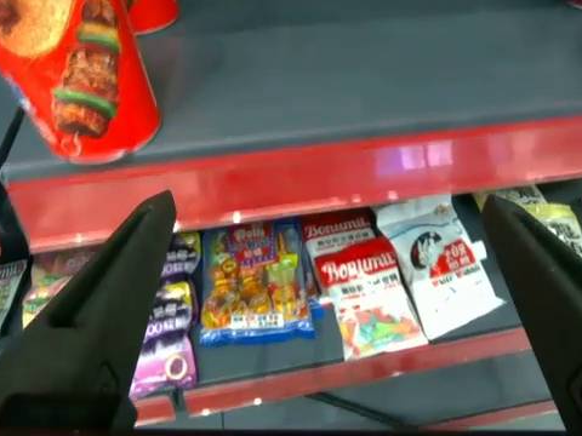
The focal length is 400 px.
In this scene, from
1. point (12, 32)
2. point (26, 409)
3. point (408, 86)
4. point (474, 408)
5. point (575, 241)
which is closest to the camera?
point (26, 409)

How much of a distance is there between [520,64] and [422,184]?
126 millimetres

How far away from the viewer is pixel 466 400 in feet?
2.96

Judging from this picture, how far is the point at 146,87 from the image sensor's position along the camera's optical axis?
0.22 m

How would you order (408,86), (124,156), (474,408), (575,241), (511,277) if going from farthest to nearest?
(474,408) → (575,241) → (408,86) → (124,156) → (511,277)

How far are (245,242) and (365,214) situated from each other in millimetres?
213

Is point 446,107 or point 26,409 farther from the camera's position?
point 446,107

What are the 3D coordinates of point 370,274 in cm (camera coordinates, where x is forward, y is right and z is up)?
(59.1, 11.8, -8.5)

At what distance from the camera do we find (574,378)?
8.3 centimetres

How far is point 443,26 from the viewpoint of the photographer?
323 millimetres

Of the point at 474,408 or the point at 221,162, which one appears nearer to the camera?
the point at 221,162

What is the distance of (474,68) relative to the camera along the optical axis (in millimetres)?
280

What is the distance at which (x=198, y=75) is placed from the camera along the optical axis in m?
0.28

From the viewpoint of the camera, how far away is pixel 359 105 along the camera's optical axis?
0.823 feet

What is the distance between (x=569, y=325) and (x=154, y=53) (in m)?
0.31

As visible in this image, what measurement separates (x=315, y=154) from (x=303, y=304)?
0.39m

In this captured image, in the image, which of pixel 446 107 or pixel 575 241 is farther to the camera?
pixel 575 241

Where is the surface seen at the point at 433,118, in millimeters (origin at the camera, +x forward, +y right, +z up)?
(242, 87, 61)

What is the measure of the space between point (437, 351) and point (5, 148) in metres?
0.57

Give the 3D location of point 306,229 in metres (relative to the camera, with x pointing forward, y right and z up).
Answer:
(0.683, 0.026, -0.020)

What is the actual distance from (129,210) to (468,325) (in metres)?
0.54

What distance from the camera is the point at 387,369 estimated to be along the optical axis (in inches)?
22.78

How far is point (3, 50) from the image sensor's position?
0.573 feet
